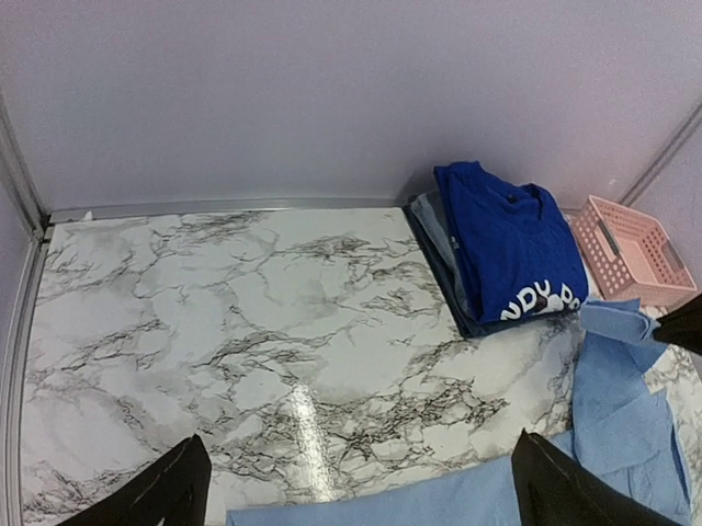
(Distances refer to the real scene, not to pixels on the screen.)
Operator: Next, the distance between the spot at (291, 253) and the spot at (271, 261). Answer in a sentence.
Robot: The vector from the spot at (291, 253) to the spot at (271, 261) has a length of 2.8 cm.
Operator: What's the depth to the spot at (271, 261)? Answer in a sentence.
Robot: The z-distance from the camera to the spot at (271, 261) is 44.4 cm.
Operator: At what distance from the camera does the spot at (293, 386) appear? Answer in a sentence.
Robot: The estimated depth of the spot at (293, 386) from the camera is 36.2 cm.
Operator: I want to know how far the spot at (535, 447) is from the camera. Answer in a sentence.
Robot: In camera coordinates, the spot at (535, 447) has a depth of 8.0 cm.
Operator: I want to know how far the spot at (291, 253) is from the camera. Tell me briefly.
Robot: The depth of the spot at (291, 253) is 45.8 cm.
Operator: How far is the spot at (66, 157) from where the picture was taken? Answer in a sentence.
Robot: The z-distance from the camera to the spot at (66, 157) is 35.3 cm.
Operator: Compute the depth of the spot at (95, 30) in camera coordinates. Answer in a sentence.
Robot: The spot at (95, 30) appears at a camera distance of 25.3 cm.
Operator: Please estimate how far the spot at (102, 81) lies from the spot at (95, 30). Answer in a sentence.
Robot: The Euclidean distance from the spot at (102, 81) to the spot at (95, 30) measures 6.2 cm.
